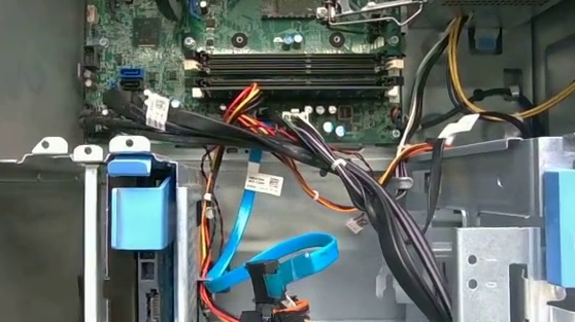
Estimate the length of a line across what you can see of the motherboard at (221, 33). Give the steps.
Real size ≈ 24.5 cm
Edge pixels: (86, 33), (401, 33)
Apparent size = 401 - 86 = 315 px
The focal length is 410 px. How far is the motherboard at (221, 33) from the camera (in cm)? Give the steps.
Distance from the camera = focal length × real size / apparent size = 410 × 24.5 / 315 = 31.9 cm
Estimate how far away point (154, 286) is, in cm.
17.7
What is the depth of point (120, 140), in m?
0.173
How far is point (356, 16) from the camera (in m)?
0.313
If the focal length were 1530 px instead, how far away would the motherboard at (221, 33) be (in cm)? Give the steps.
Distance from the camera = focal length × real size / apparent size = 1530 × 24.5 / 315 = 119.0 cm
